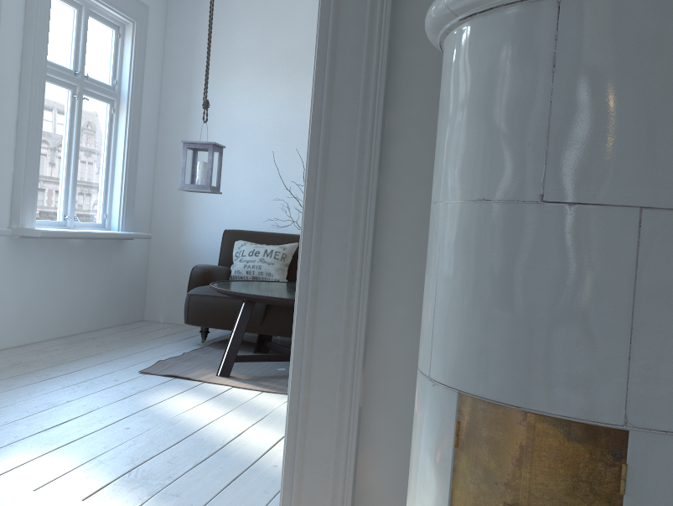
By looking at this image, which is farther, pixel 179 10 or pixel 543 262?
pixel 179 10

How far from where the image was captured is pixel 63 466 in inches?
99.4

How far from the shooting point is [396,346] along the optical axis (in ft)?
5.89

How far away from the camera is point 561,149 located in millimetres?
1125

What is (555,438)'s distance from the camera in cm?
113

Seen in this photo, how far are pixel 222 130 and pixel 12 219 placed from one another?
6.94ft

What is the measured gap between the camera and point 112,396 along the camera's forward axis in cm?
356

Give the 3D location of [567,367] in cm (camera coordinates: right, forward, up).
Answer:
(34, 111, -17)

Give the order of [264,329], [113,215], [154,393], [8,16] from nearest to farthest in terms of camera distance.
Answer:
[154,393], [8,16], [264,329], [113,215]

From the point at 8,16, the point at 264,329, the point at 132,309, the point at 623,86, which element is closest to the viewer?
the point at 623,86

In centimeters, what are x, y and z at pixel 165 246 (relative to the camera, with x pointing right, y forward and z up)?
(-145, 623, 6)

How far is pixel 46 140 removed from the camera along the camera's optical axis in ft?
15.9

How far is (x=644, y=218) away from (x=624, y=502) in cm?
40

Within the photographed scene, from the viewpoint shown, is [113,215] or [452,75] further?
[113,215]

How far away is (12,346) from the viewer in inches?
180

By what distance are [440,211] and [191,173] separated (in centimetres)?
357

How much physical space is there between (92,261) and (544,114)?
476 centimetres

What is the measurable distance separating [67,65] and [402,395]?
4133 millimetres

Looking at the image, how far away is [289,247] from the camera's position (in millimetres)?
5602

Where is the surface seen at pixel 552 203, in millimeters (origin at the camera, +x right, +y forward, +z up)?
(324, 1131, 74)

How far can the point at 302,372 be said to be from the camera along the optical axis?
179cm

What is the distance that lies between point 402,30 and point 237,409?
7.41ft

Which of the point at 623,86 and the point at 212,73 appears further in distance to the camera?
the point at 212,73
